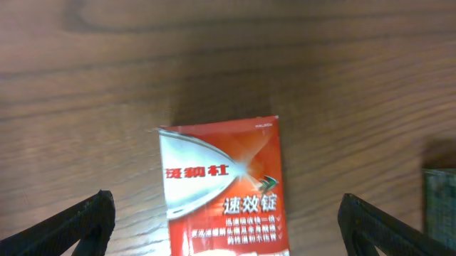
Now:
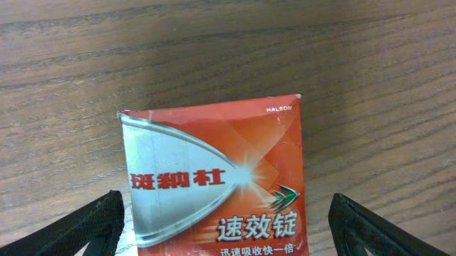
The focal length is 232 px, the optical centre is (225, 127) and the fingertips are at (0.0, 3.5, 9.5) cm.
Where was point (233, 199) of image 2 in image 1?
[234, 185]
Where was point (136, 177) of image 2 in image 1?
[169, 170]
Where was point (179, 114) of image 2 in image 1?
[199, 129]
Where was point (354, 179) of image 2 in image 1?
[325, 177]
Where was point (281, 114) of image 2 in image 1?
[265, 128]
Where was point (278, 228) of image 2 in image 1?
[264, 205]
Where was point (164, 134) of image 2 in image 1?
[189, 141]
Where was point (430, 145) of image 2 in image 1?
[379, 152]
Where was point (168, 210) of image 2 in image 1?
[191, 192]
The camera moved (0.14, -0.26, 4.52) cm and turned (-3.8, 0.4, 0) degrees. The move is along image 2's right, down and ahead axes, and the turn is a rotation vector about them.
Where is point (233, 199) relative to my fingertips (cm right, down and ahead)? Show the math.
Same point in image 1: (234, 185)
Lens distortion: small
Corrected for the turn = (234, 185) rotated by (3.8, -0.4, 0) degrees = (232, 169)
Disparity in y = 169 − 199 = -30 px
Pixels from centre = 169 − 127 = 42 px
Depth = (focal length × move down − pixels from centre × move ahead) ÷ disparity = (232 × (-0.26) − 42 × 4.52) ÷ (-30) = (-60.32 − 189.84) ÷ (-30) = -250.16 ÷ (-30) = 8.3 cm
Right of the camera = (x − centre x) × depth ÷ focal length = (233 − 225) × 8.3 ÷ 232 = 0.3 cm
Down from the camera = (y − centre y) × depth ÷ focal length = (199 − 127) × 8.3 ÷ 232 = 2.6 cm
Offset = (right, down, depth) − fingertips = (0.3, 2.6, 8.3) − (0.0, 3.5, 9.5) = (0.3, -0.9, -1.2) cm
Would closing now pinch that exact spot? maybe
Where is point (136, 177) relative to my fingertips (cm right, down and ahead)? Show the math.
Same point in image 1: (169, 170)
Lens distortion: small
Corrected for the turn = (169, 170) rotated by (3.8, -0.4, 0) degrees = (168, 154)
Disparity in x = 168 − 136 = 32 px
Pixels from centre = 168 − 225 = -57 px
Depth = (focal length × move right − pixels from centre × move ahead) ÷ disparity = (232 × 0.14 − (-57) × 4.52) ÷ 32 = (32.48 − (-257.64)) ÷ 32 = 290.12 ÷ 32 = 9.1 cm
Right of the camera = (x − centre x) × depth ÷ focal length = (136 − 225) × 9.1 ÷ 232 = -3.5 cm
Down from the camera = (y − centre y) × depth ÷ focal length = (177 − 127) × 9.1 ÷ 232 = 2.0 cm
Offset = (right, down, depth) − fingertips = (-3.5, 2.0, 9.1) − (0.0, 3.5, 9.5) = (-3.5, -1.5, -0.4) cm
Would closing now pinch that exact spot? maybe
